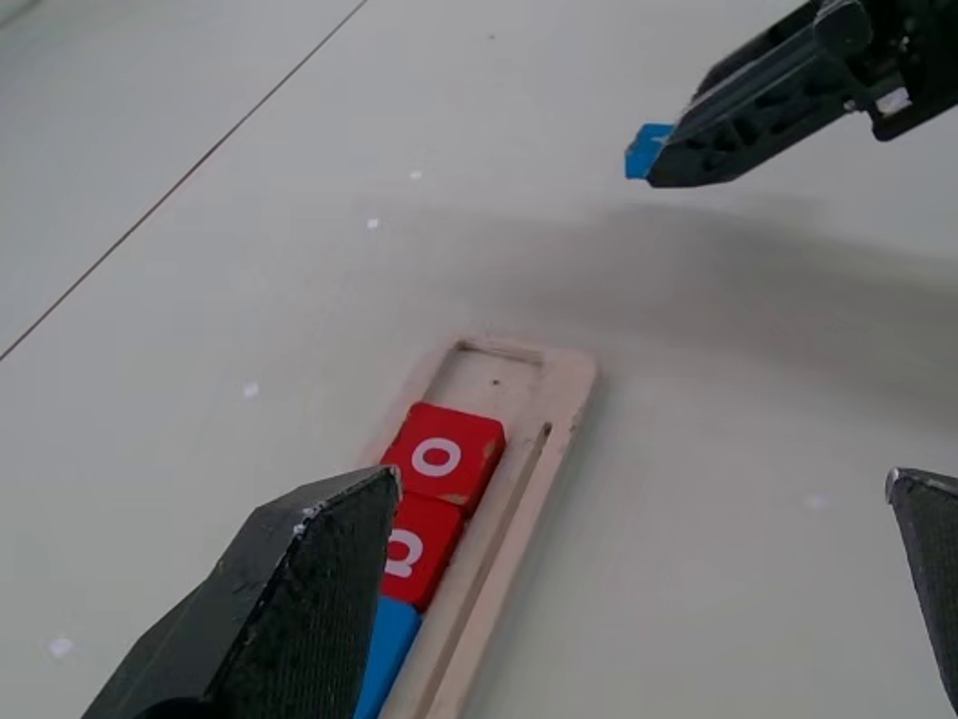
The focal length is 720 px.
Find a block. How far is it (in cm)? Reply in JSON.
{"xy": [445, 453], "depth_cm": 20.9}
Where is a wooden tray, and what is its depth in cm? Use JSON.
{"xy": [534, 389], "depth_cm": 23.4}
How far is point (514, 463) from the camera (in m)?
0.215
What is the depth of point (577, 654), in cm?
18.2
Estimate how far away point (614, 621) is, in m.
0.187
